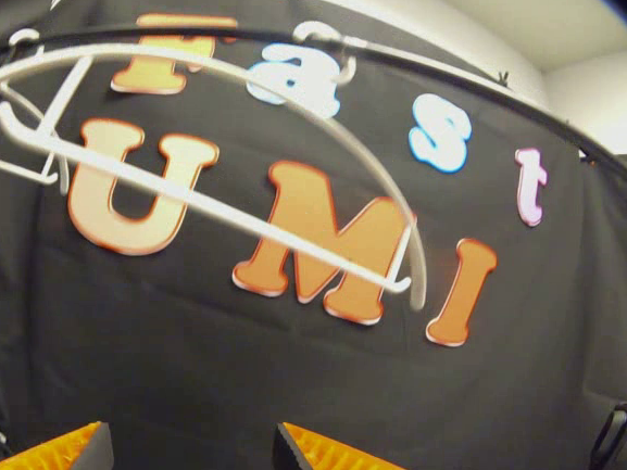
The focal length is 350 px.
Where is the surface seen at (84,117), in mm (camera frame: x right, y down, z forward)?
(-494, -325, 625)

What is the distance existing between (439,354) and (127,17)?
4.262 feet

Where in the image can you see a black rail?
(485,89)

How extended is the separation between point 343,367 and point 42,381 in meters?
0.77

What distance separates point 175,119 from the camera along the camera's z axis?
67.4 centimetres

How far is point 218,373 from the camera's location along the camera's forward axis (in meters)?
0.69

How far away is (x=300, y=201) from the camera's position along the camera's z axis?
2.366 ft

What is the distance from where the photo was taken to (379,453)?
0.80 m

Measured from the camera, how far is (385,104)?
807 mm

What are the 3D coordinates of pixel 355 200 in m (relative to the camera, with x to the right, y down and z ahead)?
(0.096, -0.085, 0.758)

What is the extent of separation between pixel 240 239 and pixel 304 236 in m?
0.13

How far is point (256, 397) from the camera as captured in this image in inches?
28.09

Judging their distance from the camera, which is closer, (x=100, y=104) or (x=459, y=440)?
(x=100, y=104)

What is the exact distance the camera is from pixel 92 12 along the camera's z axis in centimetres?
64.6

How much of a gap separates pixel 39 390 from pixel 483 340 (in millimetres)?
1180

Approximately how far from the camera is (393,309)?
2.583 feet

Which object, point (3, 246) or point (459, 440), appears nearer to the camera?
point (3, 246)
